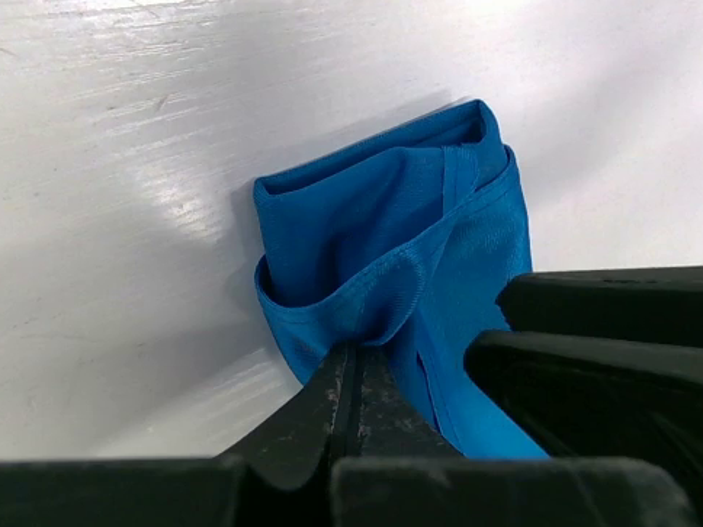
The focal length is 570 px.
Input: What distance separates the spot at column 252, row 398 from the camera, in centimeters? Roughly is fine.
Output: ~16 centimeters
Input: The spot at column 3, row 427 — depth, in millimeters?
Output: ~127 millimeters
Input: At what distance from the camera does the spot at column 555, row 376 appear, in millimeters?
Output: ~98 millimeters
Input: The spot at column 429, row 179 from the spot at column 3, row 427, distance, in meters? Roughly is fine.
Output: ~0.12 meters
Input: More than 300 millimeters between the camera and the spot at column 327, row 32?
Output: nope
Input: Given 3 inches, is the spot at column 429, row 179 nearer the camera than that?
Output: nope
